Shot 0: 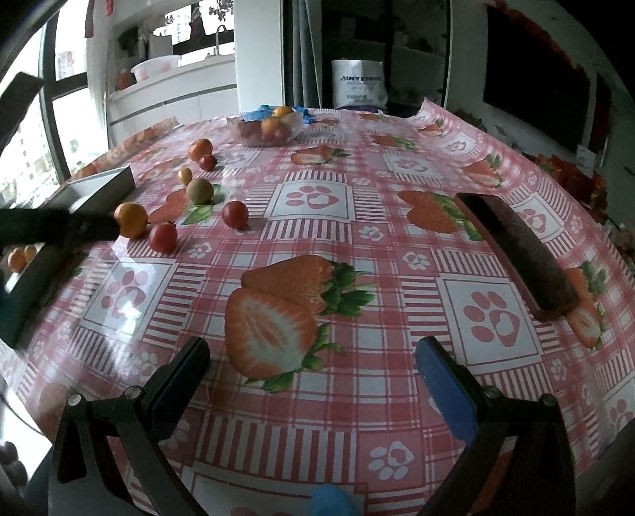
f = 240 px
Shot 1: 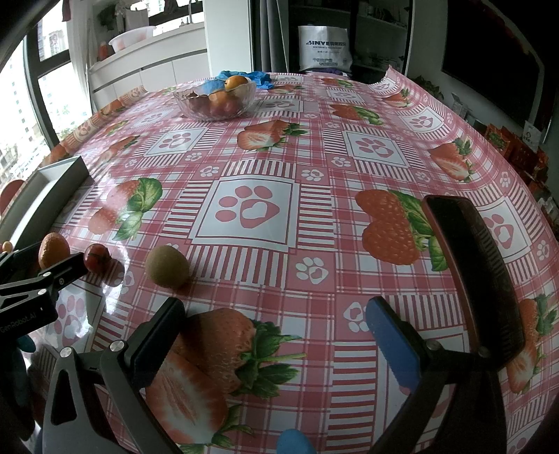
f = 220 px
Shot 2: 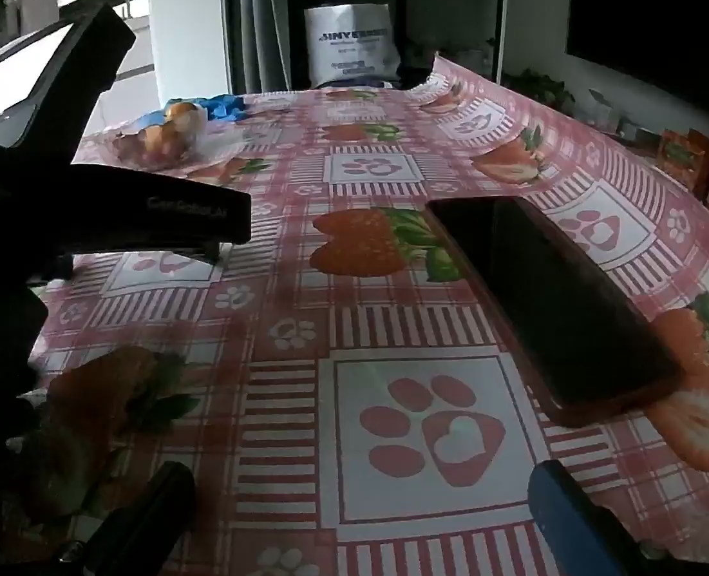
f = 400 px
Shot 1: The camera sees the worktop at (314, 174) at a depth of 7.4 inches.
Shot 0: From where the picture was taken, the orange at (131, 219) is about 6.8 inches away.
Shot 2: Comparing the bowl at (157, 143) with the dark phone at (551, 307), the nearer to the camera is the dark phone.
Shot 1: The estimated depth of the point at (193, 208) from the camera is 6.5 inches.
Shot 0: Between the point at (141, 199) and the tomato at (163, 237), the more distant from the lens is the point at (141, 199).
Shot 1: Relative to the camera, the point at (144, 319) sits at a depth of 4.4 inches.
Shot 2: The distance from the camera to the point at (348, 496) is 4.2 inches.
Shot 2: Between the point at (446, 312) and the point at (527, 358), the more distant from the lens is the point at (446, 312).
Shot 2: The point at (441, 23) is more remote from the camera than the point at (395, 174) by 47.0 inches.
